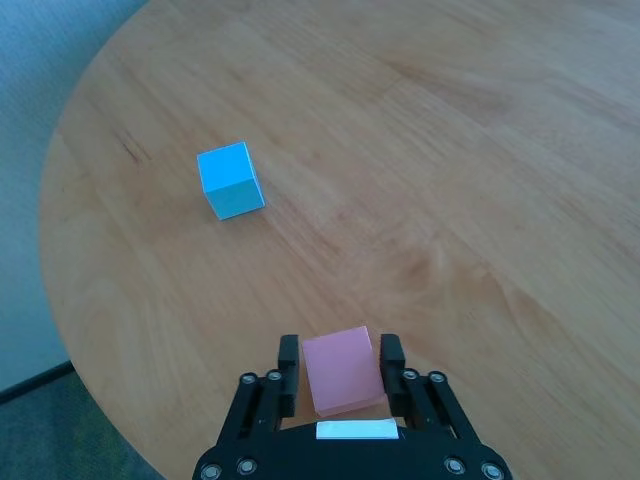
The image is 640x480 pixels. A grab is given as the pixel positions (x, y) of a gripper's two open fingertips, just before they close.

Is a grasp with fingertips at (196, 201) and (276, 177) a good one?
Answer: Yes

